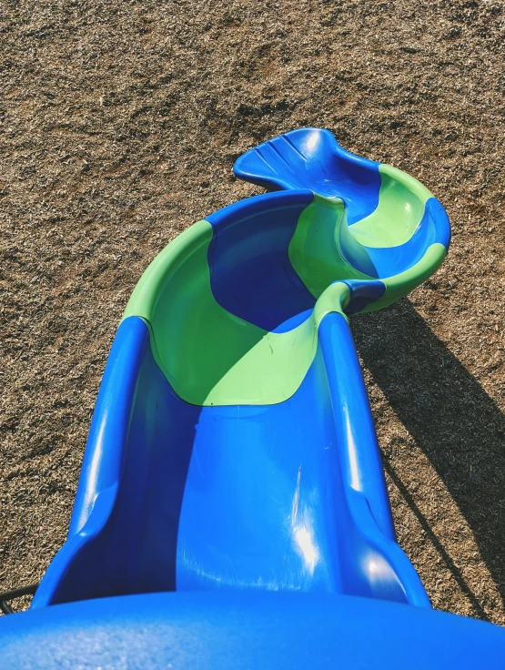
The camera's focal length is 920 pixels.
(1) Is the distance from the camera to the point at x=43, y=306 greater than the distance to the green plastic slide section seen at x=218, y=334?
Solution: yes
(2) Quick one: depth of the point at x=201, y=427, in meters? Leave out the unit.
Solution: 2.355
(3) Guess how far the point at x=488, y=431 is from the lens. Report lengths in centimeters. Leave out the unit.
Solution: 296.3
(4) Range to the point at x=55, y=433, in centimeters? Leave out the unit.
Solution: 290.0
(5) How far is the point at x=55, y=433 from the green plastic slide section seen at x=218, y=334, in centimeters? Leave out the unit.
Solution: 69.4
